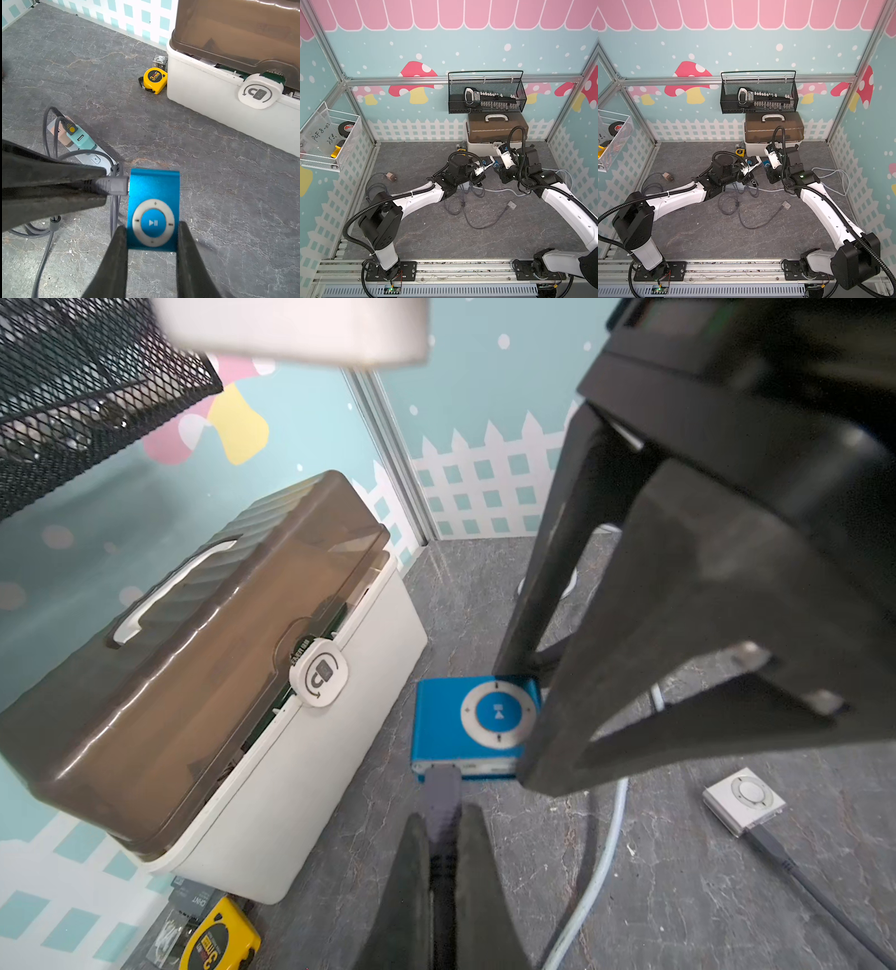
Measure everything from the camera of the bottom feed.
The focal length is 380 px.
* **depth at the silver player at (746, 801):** 26.7 cm
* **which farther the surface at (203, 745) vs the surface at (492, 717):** the surface at (203, 745)
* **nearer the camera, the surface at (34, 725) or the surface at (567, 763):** the surface at (567, 763)
